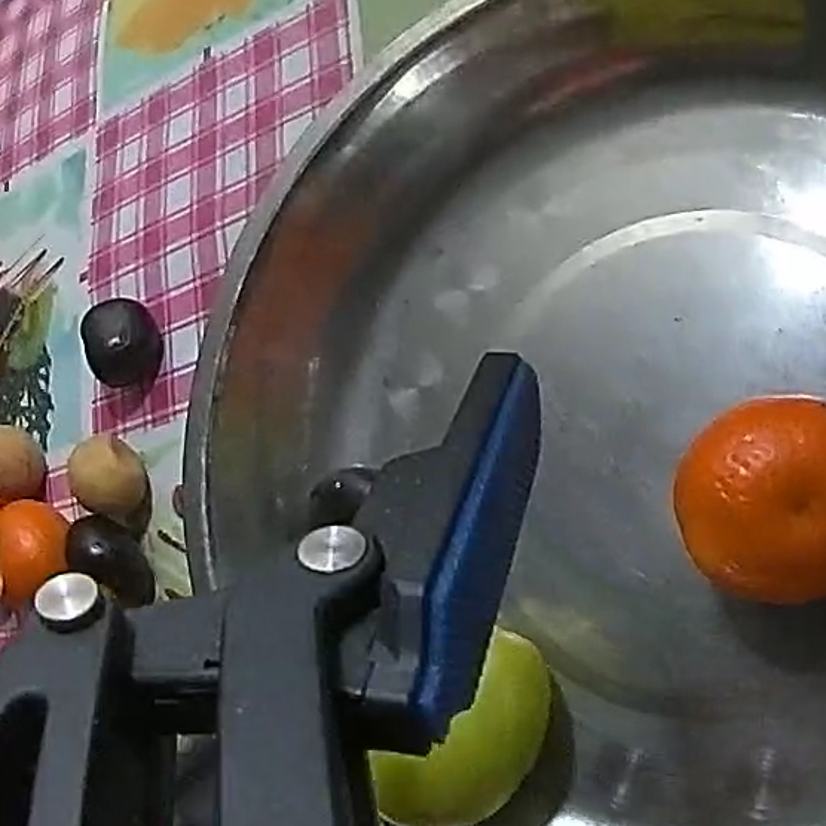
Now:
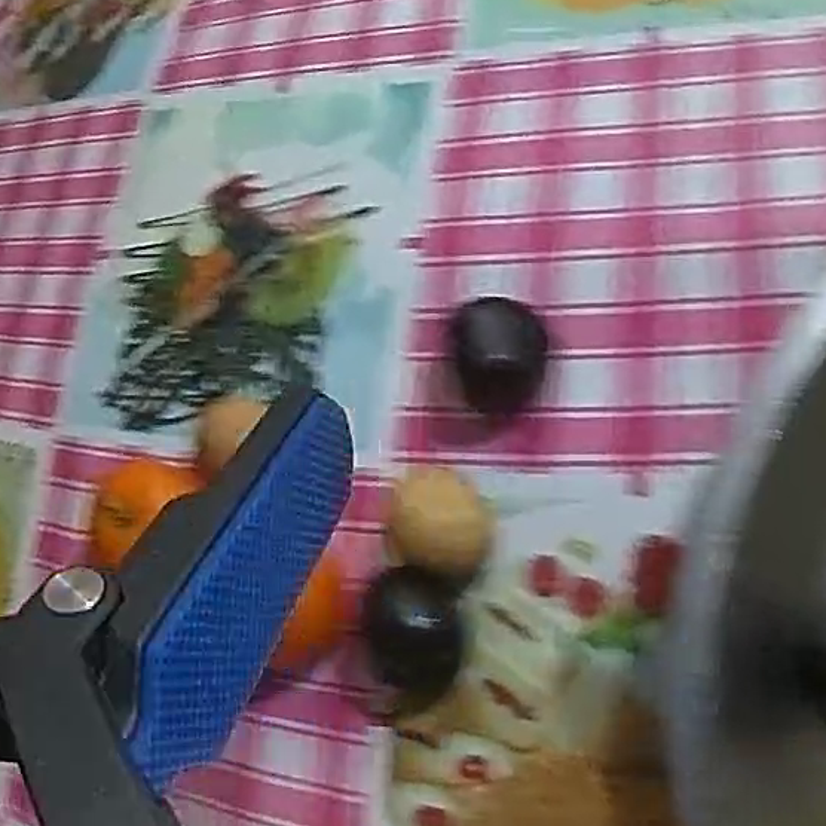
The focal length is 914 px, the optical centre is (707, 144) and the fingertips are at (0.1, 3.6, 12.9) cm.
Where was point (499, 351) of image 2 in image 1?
[115, 338]
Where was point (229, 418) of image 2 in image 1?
out of view
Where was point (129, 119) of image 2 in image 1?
out of view
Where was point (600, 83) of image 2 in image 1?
[177, 107]
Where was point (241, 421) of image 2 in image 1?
out of view
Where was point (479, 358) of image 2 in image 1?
[105, 349]
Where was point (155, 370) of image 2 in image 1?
out of view
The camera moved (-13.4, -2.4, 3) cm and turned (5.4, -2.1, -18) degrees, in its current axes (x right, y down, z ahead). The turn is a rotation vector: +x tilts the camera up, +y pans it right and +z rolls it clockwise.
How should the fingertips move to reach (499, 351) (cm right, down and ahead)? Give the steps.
Match in image 1: (115, 338)
Lens distortion: too large to triangulate
Depth ≈ 19.5 cm
Right of the camera ≈ -4.6 cm
Down from the camera ≈ 4.6 cm
From the fingertips = (right, down, depth) - fingertips = (-4.6, 4.6, 19.5) - (0.1, 3.6, 12.9) = (-4.7, 1.0, 6.6) cm
Between the fingers? no
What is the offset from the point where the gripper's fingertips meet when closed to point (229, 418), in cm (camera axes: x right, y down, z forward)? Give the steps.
Match in image 1: out of view, so can't triangulate
Depth ≈ 19.0 cm
Right of the camera ≈ -11.4 cm
Down from the camera ≈ 6.6 cm
From the fingertips = (right, down, depth) - fingertips = (-11.4, 6.6, 19.0) - (0.1, 3.6, 12.9) = (-11.5, 3.0, 6.1) cm
Between the fingers? no
